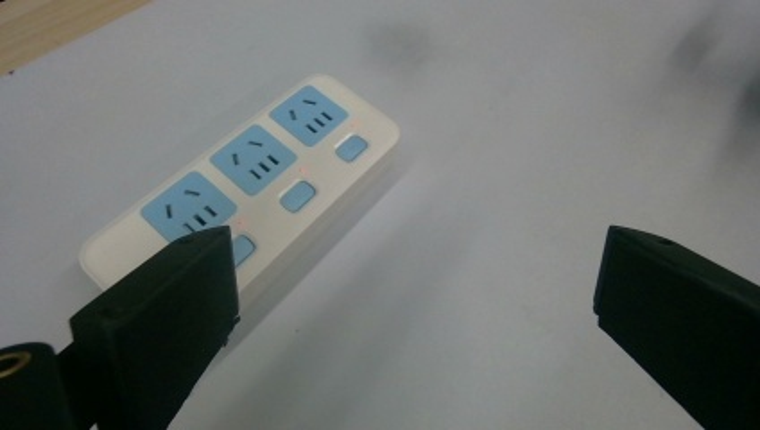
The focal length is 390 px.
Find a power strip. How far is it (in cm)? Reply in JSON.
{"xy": [242, 183], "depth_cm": 20.1}
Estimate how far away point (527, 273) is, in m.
0.232
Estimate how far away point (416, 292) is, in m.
0.219
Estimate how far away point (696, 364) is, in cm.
7.0
